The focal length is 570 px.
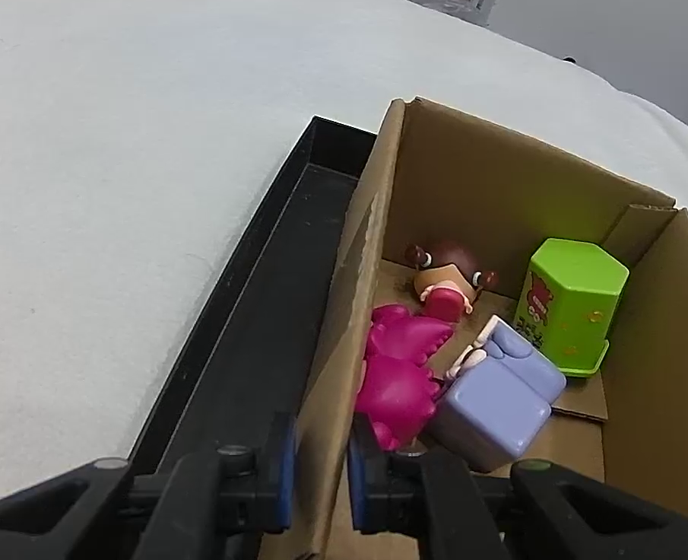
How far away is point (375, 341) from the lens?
0.743 ft

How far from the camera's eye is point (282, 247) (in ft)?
0.969

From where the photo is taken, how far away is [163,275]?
27.0 centimetres

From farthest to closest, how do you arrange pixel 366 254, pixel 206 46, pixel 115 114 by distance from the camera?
pixel 206 46 > pixel 115 114 > pixel 366 254

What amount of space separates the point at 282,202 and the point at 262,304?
2.65 inches

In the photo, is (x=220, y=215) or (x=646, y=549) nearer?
(x=646, y=549)

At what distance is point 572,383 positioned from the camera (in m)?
0.267

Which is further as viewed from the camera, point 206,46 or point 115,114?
point 206,46

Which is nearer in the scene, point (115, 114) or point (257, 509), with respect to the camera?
point (257, 509)

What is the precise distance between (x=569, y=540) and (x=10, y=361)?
236 millimetres

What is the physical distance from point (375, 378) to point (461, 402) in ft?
0.110

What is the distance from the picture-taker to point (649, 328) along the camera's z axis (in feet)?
0.792

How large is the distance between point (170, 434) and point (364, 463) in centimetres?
13.2

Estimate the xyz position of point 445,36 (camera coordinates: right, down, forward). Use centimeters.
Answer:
(10.1, -24.0, 51.9)

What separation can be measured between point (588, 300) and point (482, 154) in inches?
3.18

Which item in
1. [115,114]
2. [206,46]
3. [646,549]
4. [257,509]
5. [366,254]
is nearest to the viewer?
[646,549]

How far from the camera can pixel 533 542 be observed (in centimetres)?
7.9

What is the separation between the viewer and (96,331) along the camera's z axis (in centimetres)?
24.2

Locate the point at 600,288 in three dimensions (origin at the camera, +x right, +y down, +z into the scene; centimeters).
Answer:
(11.7, 0.4, 23.9)

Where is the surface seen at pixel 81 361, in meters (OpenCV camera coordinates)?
(-0.116, 0.036, 0.231)

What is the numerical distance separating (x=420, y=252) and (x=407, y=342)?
0.066 meters

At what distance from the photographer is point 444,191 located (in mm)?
260

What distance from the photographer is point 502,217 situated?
264 mm
